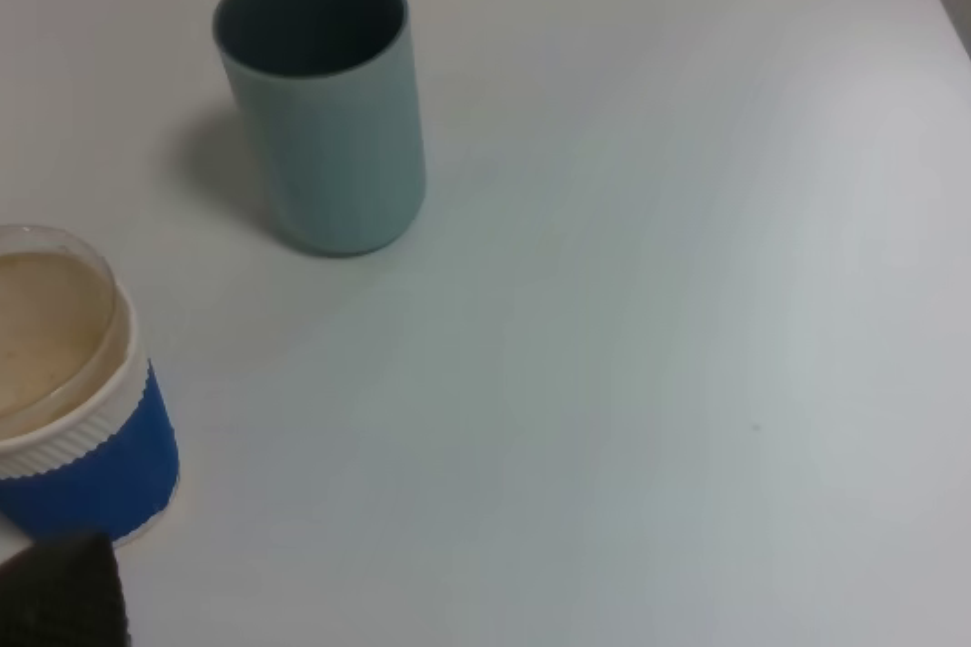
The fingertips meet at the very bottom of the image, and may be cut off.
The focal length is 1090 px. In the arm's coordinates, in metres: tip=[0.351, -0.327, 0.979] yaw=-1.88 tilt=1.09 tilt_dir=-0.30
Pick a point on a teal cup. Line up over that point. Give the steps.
Teal cup: pixel (324, 102)
Where the gripper would land: below the picture
Offset right in the picture ≈ -0.084 m
Offset up in the picture ≈ 0.254 m
Picture right, in the arm's axes = (cos(yaw), sin(yaw)) = (cos(-1.88), sin(-1.88)) = (-0.304, -0.953)
Picture up, in the arm's axes = (-sin(yaw), cos(yaw)) = (0.953, -0.304)
Move = offset right × picture right + offset up × picture up = -0.084 × (-0.304, -0.953) + 0.254 × (0.953, -0.304) = (0.268, 0.003) m
New position = tip + move = (0.351, -0.327) + (0.268, 0.003) = (0.619, -0.324) m
Distance to move = √(0.268² + 0.003²) = 0.268 m
Lined up already (within 0.02 m)? 0.268 ≥ 0.02, so no
